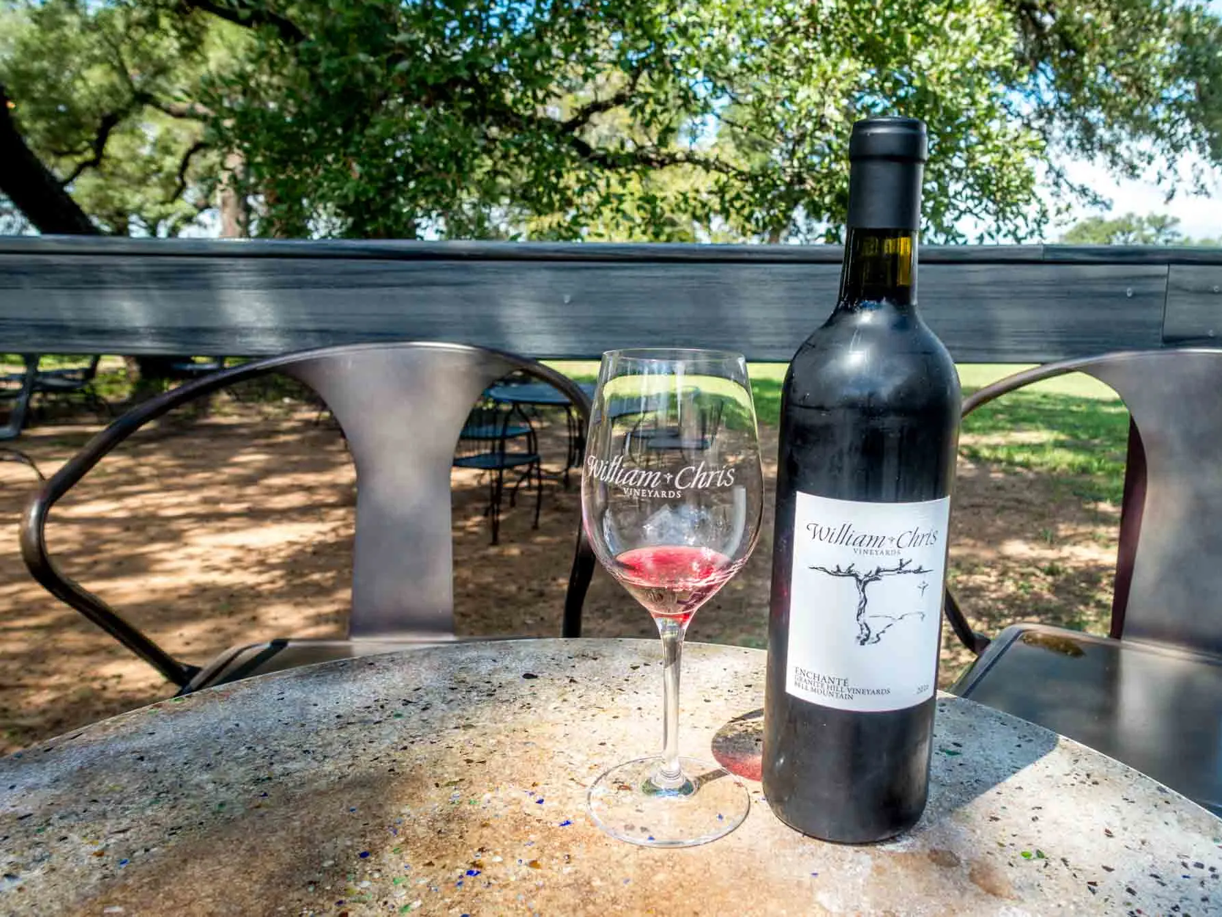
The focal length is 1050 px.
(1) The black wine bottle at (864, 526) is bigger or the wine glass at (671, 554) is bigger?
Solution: black wine bottle
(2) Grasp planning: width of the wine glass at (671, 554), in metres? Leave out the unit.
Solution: 0.067
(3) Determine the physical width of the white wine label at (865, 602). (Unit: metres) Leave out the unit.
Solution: 0.083
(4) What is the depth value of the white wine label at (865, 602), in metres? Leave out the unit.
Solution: 0.425
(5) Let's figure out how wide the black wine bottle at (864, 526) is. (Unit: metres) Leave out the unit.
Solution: 0.067
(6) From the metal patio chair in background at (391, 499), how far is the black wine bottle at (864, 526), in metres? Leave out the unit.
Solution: 0.662
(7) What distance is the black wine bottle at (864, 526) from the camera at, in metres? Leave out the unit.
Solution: 0.422
